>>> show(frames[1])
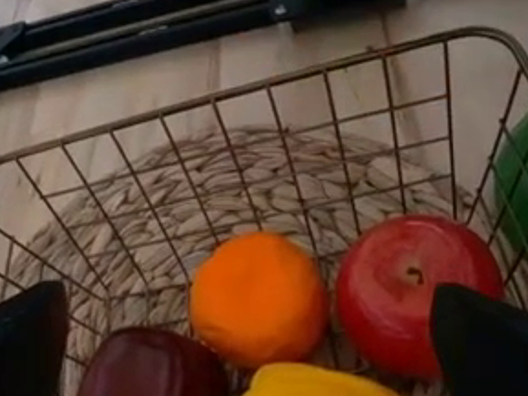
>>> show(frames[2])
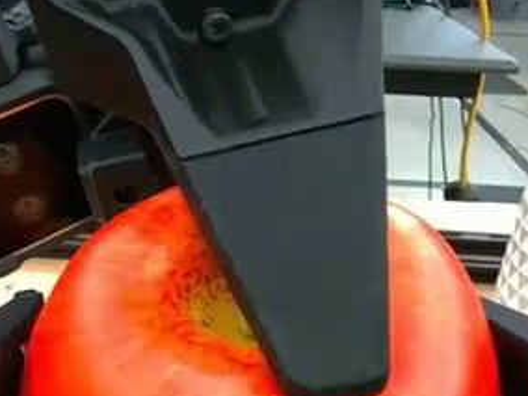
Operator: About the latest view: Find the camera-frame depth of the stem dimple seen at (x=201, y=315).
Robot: 0.081 m
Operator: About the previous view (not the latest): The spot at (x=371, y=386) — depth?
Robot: 0.268 m
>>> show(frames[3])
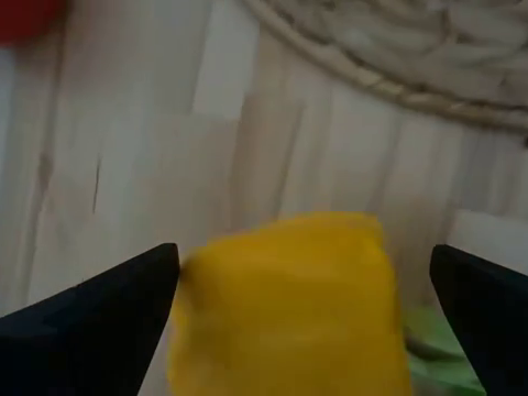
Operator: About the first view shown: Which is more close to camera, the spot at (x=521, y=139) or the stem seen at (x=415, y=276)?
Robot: The stem seen at (x=415, y=276)
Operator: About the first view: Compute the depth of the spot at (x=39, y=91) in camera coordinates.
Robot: 0.561 m
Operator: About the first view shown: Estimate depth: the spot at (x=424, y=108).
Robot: 0.443 m
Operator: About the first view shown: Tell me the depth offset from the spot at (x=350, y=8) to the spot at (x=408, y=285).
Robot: -0.223 m
